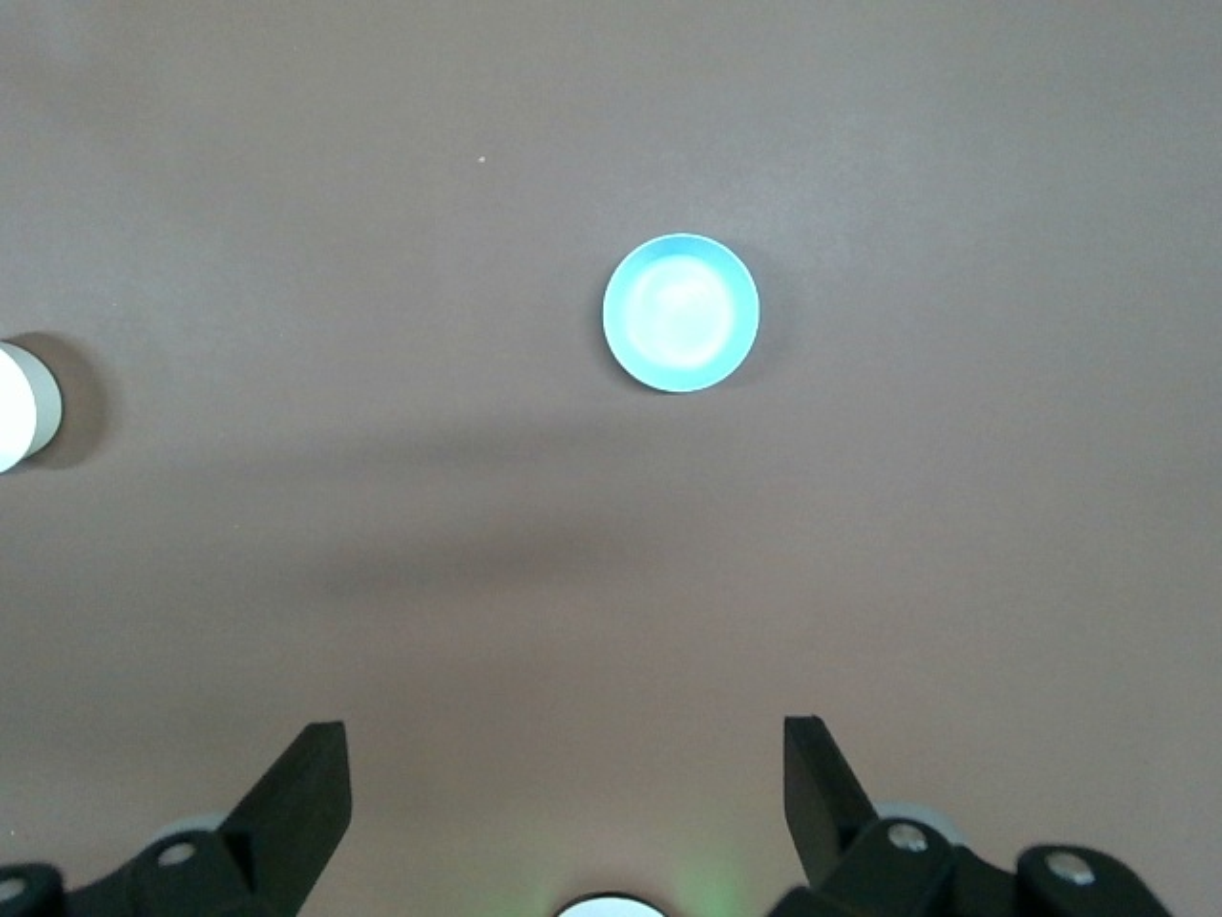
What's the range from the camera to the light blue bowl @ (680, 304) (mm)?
Its depth is about 604 mm.
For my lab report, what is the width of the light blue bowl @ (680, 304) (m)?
Roughly 0.123 m.
